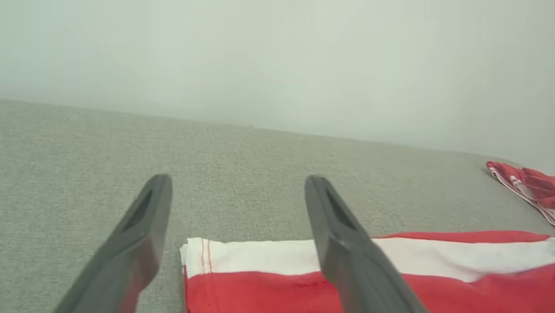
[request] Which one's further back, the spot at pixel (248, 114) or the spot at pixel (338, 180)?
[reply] the spot at pixel (248, 114)
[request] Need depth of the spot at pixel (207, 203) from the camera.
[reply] approx. 11.2 inches
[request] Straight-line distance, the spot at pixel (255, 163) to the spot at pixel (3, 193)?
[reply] approx. 9.1 inches
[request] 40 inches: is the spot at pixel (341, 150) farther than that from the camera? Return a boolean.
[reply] false
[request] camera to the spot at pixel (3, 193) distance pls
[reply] approx. 8.8 inches
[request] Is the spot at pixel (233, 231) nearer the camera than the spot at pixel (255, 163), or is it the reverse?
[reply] the spot at pixel (233, 231)
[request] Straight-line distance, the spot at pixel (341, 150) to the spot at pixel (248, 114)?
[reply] approx. 9.0 inches
